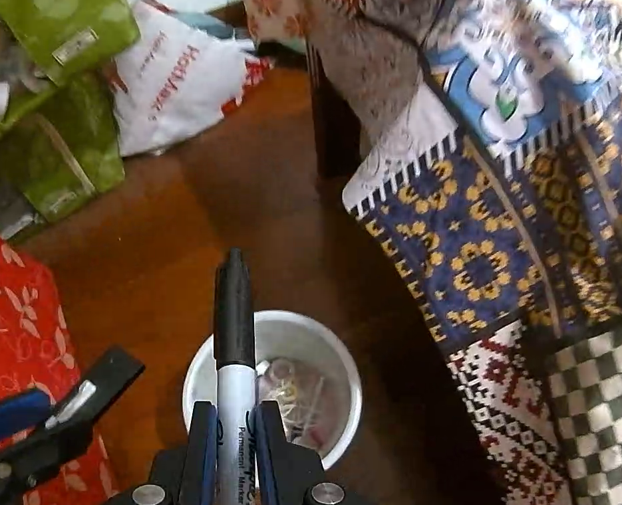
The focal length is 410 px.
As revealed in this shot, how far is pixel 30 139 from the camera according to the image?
56.0 cm

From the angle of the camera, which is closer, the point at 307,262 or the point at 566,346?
the point at 566,346

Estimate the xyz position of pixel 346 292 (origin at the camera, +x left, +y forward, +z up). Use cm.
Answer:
(-5.7, 65.3, -6.3)

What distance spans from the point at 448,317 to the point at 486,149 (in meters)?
0.120

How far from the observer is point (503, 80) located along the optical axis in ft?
0.723

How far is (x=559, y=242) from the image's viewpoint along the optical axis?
23.6cm

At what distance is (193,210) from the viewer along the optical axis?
0.732 m

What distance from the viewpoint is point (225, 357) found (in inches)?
4.88

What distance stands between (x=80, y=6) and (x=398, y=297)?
615 mm

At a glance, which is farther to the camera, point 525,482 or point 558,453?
point 525,482

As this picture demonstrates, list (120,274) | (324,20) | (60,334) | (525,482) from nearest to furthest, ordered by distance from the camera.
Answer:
(525,482) < (324,20) < (60,334) < (120,274)

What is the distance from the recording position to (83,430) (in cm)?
13.8

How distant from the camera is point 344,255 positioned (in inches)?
26.83

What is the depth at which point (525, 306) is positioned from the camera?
0.854ft

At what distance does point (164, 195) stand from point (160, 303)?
8.79 inches

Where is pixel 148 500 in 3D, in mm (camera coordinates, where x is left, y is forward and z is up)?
(31, 66, -49)

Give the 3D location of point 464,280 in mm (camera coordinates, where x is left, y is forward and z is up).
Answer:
(-109, 277, -17)

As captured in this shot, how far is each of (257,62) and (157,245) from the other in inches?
17.34

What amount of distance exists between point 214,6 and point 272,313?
0.882 metres

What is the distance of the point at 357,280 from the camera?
2.172ft

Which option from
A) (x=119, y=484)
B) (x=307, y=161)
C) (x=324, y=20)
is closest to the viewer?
(x=324, y=20)

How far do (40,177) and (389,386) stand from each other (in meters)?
0.703

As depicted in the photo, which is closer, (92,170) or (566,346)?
(566,346)
